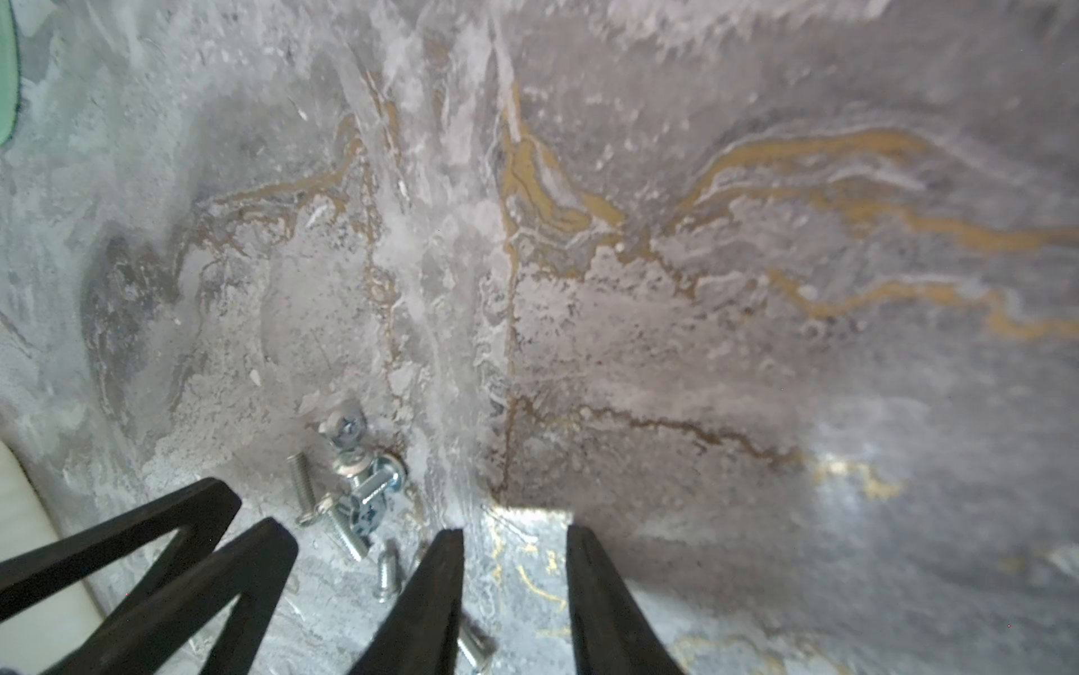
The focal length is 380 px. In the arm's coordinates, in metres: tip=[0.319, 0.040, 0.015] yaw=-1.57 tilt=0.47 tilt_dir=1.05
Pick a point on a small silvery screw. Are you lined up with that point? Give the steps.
Small silvery screw: at (384, 589)
Where the gripper would land: (531, 527)
Error right in the image: about -0.051 m
Error up in the image: about -0.036 m
Image right, in the arm's axes = (cos(yaw), sin(yaw)) = (cos(-1.57), sin(-1.57)) = (0.001, -1.000)
Image up, in the arm's axes = (-sin(yaw), cos(yaw)) = (1.000, 0.001)
Move = error right * image right + error up * image up = -0.051 * (0.001, -1.000) + (-0.036) * (1.000, 0.001) = (-0.036, 0.051) m
Goal = tip + move = (0.319, 0.040) + (-0.036, 0.051) = (0.283, 0.091) m
Distance to move = sqrt((-0.036)^2 + 0.051^2) = 0.062 m
Lined up (within 0.02 m)? 0.062 >= 0.02, so no
